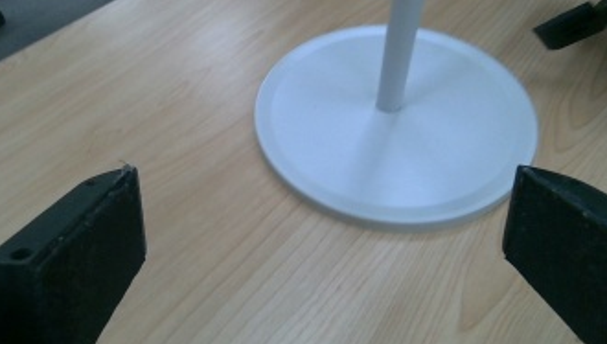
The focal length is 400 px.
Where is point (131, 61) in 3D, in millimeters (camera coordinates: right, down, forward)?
(-167, -107, 371)

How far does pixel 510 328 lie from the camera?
0.22 m

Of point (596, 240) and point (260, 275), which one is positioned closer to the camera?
point (596, 240)

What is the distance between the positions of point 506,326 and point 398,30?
0.18 metres

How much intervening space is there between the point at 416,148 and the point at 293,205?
95mm

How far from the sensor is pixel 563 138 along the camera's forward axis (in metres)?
0.30

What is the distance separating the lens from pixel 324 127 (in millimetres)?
296

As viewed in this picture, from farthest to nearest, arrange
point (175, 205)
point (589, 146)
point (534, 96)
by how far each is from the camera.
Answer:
point (534, 96) → point (589, 146) → point (175, 205)

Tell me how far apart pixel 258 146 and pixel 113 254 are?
8.87 inches

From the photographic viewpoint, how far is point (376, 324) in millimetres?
220

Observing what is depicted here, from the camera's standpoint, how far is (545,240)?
0.278 ft

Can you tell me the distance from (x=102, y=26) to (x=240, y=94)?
0.662 ft

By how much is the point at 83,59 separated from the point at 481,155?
0.37 meters

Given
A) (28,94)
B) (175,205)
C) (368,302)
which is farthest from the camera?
(28,94)

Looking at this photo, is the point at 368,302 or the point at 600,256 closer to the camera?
the point at 600,256

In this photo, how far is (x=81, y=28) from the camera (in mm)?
411

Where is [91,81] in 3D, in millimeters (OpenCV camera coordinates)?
(-199, -84, 356)

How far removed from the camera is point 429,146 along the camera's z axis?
28.4 cm

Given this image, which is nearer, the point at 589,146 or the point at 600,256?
the point at 600,256

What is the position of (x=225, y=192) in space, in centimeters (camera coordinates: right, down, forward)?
(-5.5, 1.4, 27.5)

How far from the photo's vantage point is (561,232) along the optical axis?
0.265ft

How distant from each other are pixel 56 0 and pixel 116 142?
1723 millimetres

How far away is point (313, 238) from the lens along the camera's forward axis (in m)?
0.25
